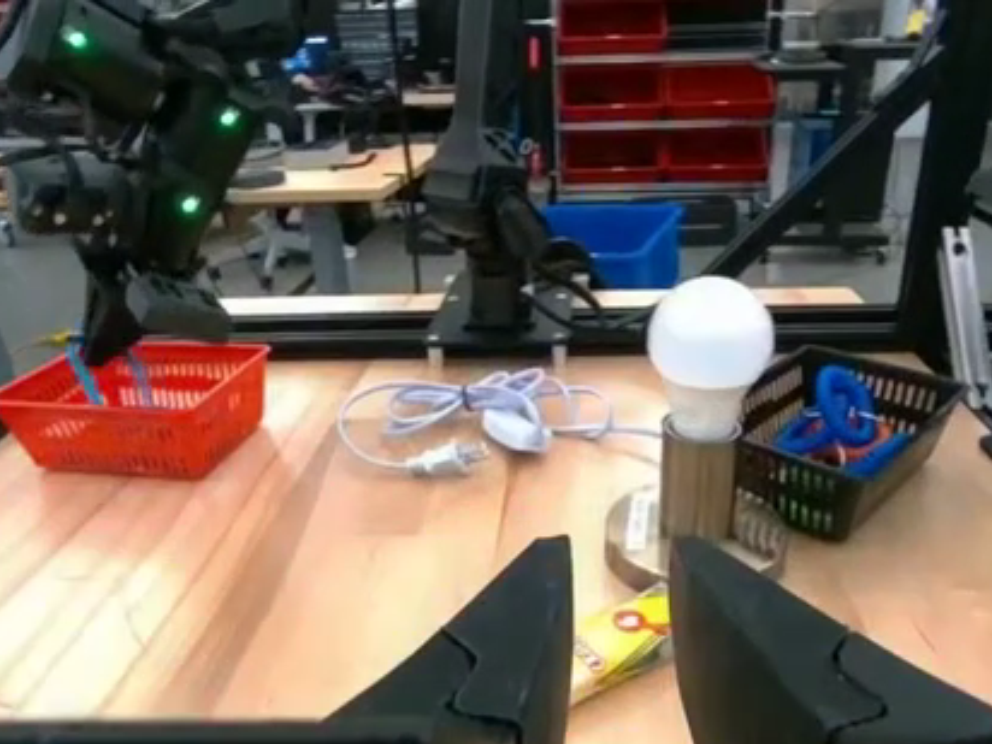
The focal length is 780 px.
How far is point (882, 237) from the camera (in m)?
3.52
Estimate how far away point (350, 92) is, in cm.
268.5
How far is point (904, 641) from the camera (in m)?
0.36
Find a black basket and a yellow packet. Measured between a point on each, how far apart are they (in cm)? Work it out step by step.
Black basket: pixel (822, 502), depth ~ 42.3 cm
Yellow packet: pixel (624, 634), depth ~ 34.7 cm
Difference across the image ~ 12.6 cm
Depth difference = 42.3 - 34.7 = 7.6 cm
Total distance = sqrt(difference across the image**2 + depth difference**2) = sqrt(12.6**2 + 7.6**2) = 14.7 cm
